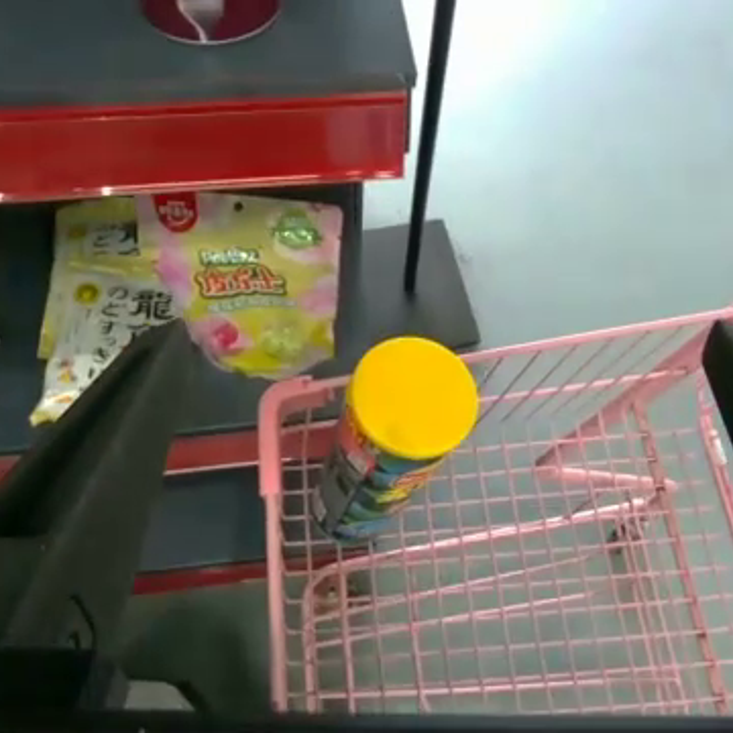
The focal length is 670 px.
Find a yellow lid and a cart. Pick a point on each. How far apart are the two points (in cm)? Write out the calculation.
Yellow lid: at (410, 385), depth ≈ 34.3 cm
Cart: at (565, 589), depth ≈ 105.7 cm
Offset across the image ≈ 43.0 cm
Depth offset = 105.7 − 34.3 = 71.4 cm
Straight-line distance = √(offset across the image² + depth offset²) = √(43.0² + 71.4²) = 83.3 cm
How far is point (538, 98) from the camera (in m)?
1.585
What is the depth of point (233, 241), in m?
0.541
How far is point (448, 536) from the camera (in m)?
1.067
